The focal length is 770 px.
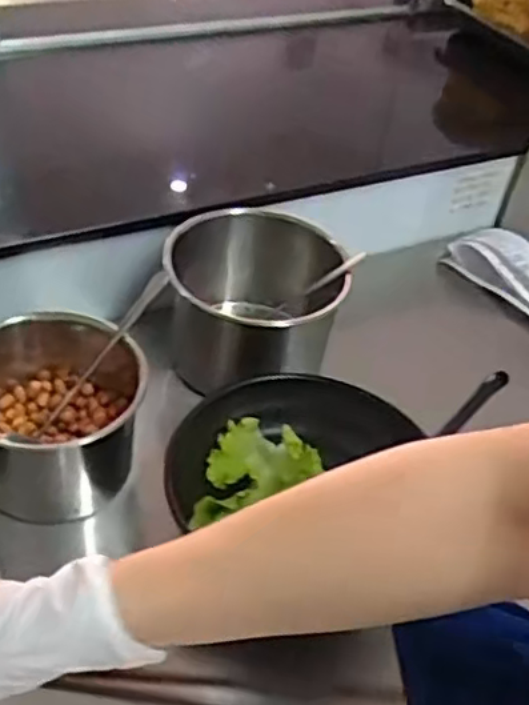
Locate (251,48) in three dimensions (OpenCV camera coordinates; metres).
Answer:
(-0.018, -0.398, 1.032)

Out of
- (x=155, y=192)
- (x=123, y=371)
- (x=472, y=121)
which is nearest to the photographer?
(x=123, y=371)

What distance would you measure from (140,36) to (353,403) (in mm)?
605

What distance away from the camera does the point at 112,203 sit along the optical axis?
140.1 cm

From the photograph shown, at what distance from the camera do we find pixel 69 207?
1.370 meters

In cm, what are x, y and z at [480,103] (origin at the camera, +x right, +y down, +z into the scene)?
(30.4, -35.1, 111.3)

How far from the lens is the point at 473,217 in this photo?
90.0cm

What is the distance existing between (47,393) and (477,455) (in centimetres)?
37.7

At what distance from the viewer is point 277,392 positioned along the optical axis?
586mm

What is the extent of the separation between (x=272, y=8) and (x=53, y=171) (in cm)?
45.3

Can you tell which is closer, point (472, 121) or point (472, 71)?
point (472, 71)

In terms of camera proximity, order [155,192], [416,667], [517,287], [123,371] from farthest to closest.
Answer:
[155,192] → [517,287] → [123,371] → [416,667]

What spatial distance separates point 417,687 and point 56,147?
1.031 metres

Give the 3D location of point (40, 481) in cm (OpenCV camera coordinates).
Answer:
(-16.6, 9.6, 56.3)

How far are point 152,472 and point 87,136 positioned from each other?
73.4 centimetres

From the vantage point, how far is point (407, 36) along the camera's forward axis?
1.116m

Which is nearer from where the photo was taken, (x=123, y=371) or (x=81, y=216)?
(x=123, y=371)

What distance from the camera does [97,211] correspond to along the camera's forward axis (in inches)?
55.30

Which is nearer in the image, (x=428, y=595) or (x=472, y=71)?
(x=428, y=595)

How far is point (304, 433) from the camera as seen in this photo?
0.598m

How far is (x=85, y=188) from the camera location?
133.7 cm

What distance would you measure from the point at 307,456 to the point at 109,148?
892 millimetres

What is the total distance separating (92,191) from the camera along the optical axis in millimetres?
1348
